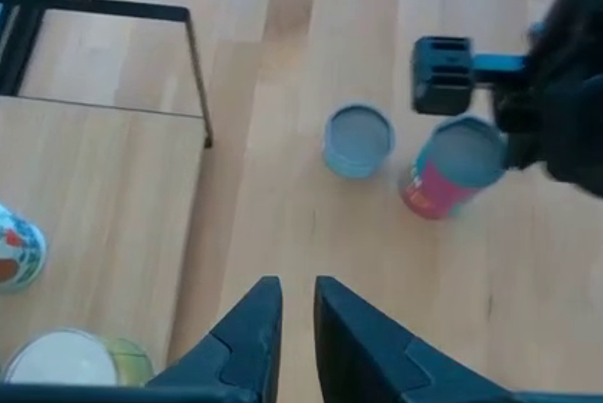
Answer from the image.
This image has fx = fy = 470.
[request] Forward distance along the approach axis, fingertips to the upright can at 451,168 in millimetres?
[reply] About 257 mm.
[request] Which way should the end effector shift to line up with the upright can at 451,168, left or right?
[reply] Right.
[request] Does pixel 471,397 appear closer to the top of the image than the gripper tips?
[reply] No.
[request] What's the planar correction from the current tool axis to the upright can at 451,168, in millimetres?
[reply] Right 145 mm, down 33 mm.
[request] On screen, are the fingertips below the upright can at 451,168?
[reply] Yes.
